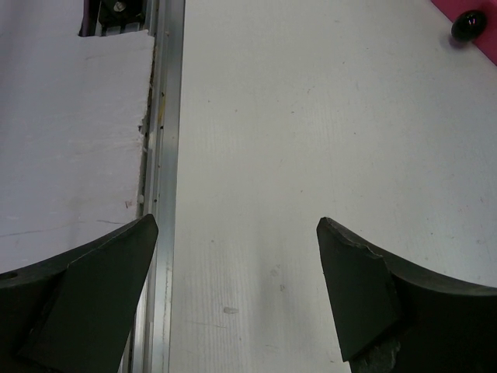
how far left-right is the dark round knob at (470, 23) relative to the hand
It comes to 23.5 centimetres right.

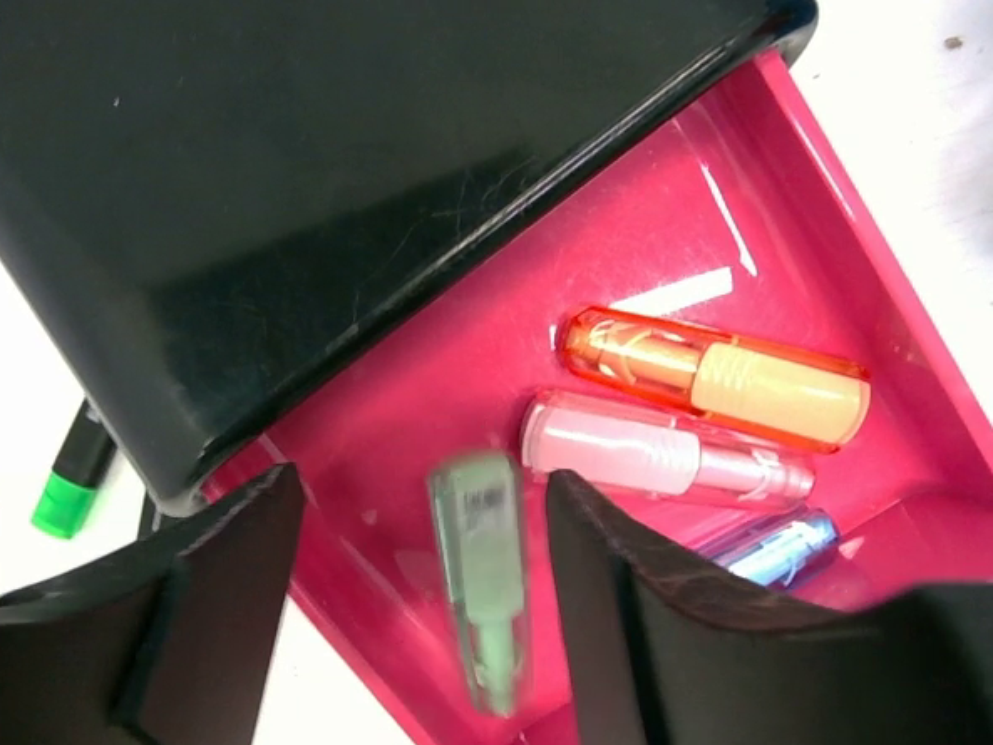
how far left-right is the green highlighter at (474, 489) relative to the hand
It comes to 1.4 centimetres right.

